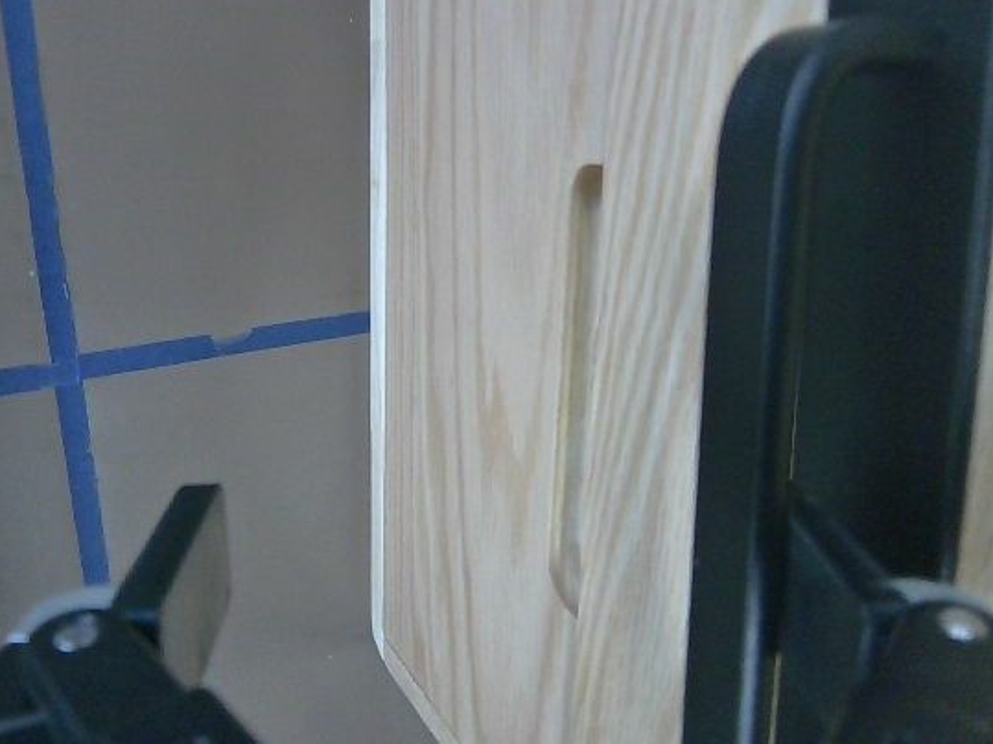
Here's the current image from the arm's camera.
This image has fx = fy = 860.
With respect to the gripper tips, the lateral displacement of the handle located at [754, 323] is 1.5 inches right.
